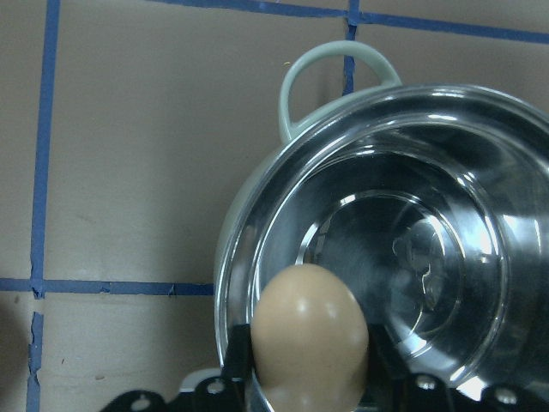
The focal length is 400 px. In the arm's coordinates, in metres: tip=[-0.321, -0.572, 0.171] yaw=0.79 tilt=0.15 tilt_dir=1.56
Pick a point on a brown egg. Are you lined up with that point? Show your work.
Brown egg: pixel (310, 330)
Spot straight below the gripper: (307, 349)
Gap right in the image ≈ -0.003 m
Gap up in the image ≈ 0.016 m
Image right, in the arm's axes = (cos(yaw), sin(yaw)) = (cos(0.79), sin(0.79)) = (0.704, 0.710)
Image up, in the arm's axes = (-sin(yaw), cos(yaw)) = (-0.710, 0.704)
Move = gap right * image right + gap up * image up = -0.003 * (0.704, 0.710) + 0.016 * (-0.710, 0.704) = (-0.013, 0.009) m
New position = tip + move = (-0.321, -0.572) + (-0.013, 0.009) = (-0.334, -0.563) m
Distance to move = sqrt((-0.013)^2 + 0.009^2) = 0.016 m
Lined up (within 0.02 m)? 0.016 < 0.02, so yes
